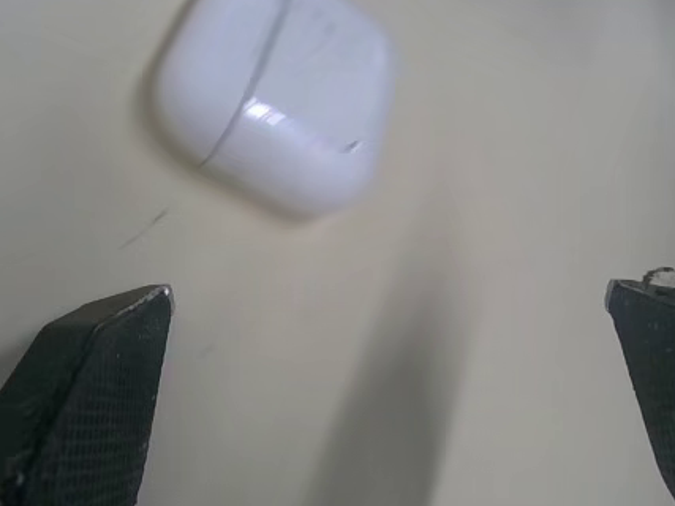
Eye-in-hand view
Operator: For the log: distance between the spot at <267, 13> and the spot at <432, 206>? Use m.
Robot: ~0.057 meters
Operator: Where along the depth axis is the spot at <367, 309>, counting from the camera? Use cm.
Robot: ~12.4 centimeters
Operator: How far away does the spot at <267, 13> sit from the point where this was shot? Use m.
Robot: ~0.114 meters
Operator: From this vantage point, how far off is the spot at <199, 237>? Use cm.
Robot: ~11.0 centimeters
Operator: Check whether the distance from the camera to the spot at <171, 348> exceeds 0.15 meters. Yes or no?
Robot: no
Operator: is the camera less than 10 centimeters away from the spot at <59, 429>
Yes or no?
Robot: yes
